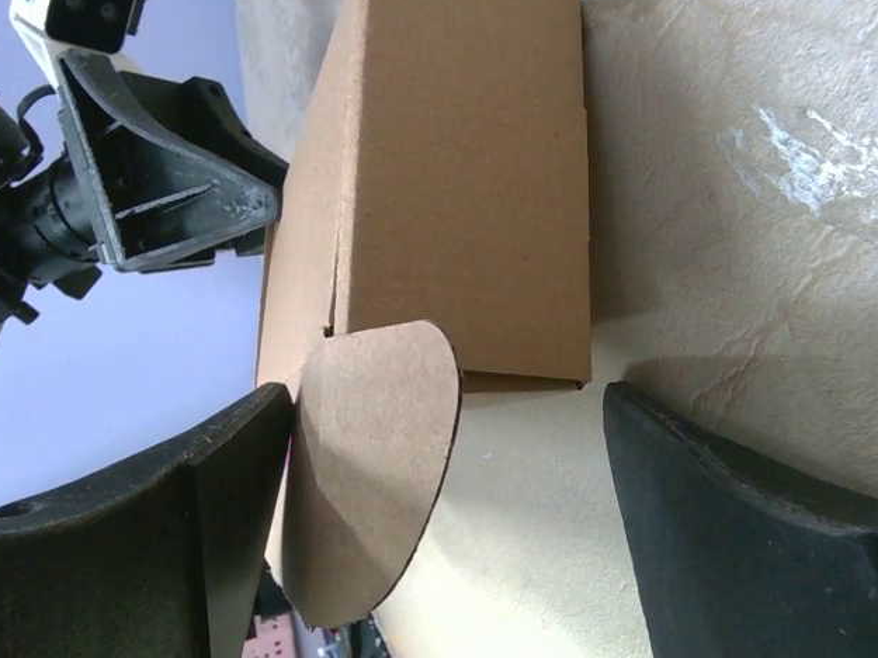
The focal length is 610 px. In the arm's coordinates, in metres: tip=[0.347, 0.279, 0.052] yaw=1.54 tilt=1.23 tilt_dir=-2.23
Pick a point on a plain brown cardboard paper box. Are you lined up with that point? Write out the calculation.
Plain brown cardboard paper box: pixel (430, 229)
Spot straight below the gripper: (581, 368)
Offset right in the image ≈ 0.014 m, ignoring height (the point only appears left of the landing spot because of the viewpoint)
Offset up in the image ≈ 0.042 m
Image right, in the arm's axes = (cos(yaw), sin(yaw)) = (cos(1.54), sin(1.54)) = (0.031, 1.000)
Image up, in the arm's axes = (-sin(yaw), cos(yaw)) = (-1.000, 0.031)
Move = offset right × image right + offset up × image up = 0.014 × (0.031, 1.000) + 0.042 × (-1.000, 0.031) = (-0.042, 0.015) m
New position = tip + move = (0.347, 0.279) + (-0.042, 0.015) = (0.305, 0.294) m
Distance to move = √((-0.042)² + 0.015²) = 0.045 m
Lined up (within 0.02 m)? 0.045 ≥ 0.02, so no
